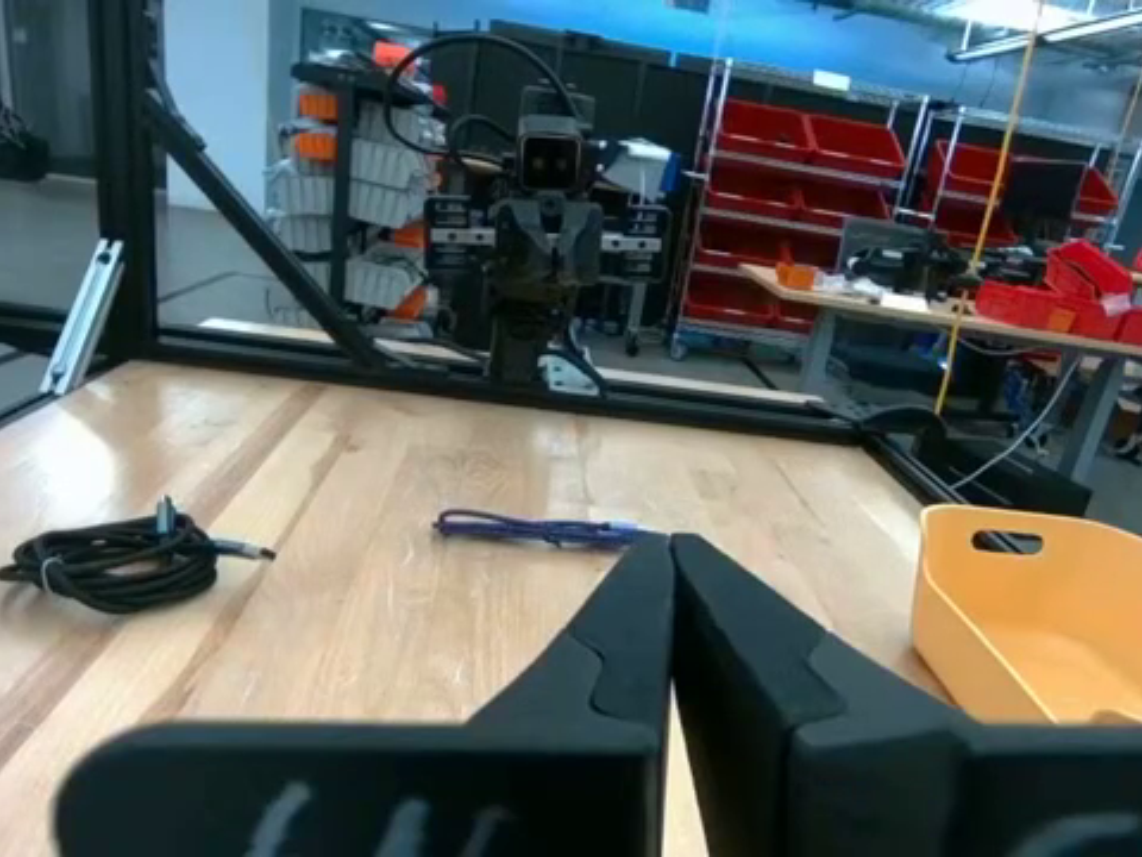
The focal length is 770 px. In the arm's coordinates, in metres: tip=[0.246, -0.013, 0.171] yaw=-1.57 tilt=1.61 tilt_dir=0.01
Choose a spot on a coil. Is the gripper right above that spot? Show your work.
Coil: at (117, 565)
Going straight down, the gripper lands: below the picture
Error right in the picture ~ -0.217 m
Error up in the picture ~ 0.229 m
Picture right, in the arm's axes = (cos(yaw), sin(yaw)) = (cos(-1.57), sin(-1.57)) = (0.001, -1.000)
Picture up, in the arm's axes = (-sin(yaw), cos(yaw)) = (1.000, 0.001)
Move = error right * picture right + error up * picture up = -0.217 * (0.001, -1.000) + 0.229 * (1.000, 0.001) = (0.229, 0.217) m
New position = tip + move = (0.246, -0.013) + (0.229, 0.217) = (0.475, 0.204) m
Distance to move = sqrt(0.229**2 + 0.217**2) = 0.315 m
Lined up (within 0.02 m)? 0.315 >= 0.02, so no
